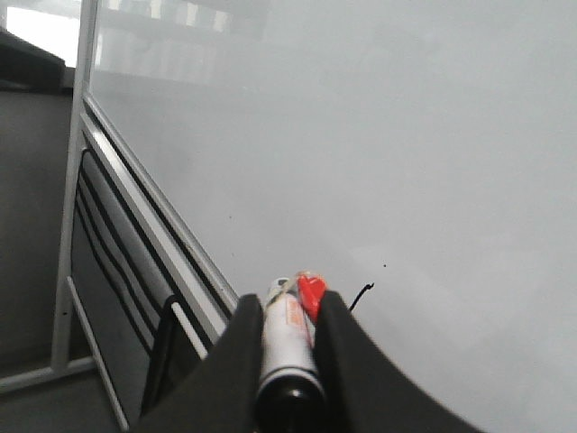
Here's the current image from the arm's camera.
Pixel x=187, y=210 lies at roughly 490 mm from the camera.
Measured from the camera, pixel x=215, y=106 is 433 mm away.
Comparing pixel x=448, y=293 with pixel x=68, y=323, the nearer to the camera is pixel x=448, y=293.
Of pixel x=246, y=54 and pixel x=344, y=171, the one with the larger depth is pixel x=246, y=54.
Pixel x=489, y=75 sits 222 mm from the camera.
The segment joining pixel x=215, y=106 and pixel x=246, y=54 has a length of 68 mm.
